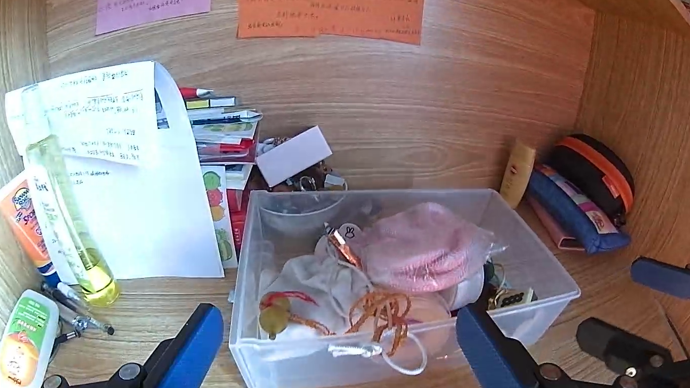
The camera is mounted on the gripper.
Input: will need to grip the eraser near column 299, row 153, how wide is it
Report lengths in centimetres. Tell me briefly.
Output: Width-wise, the eraser near column 299, row 153 comes in at 3 centimetres.
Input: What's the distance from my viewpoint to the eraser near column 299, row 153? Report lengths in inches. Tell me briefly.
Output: The eraser near column 299, row 153 appears at a camera distance of 12 inches.
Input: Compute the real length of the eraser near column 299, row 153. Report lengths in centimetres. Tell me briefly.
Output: Lengthwise, the eraser near column 299, row 153 comes in at around 7 centimetres.
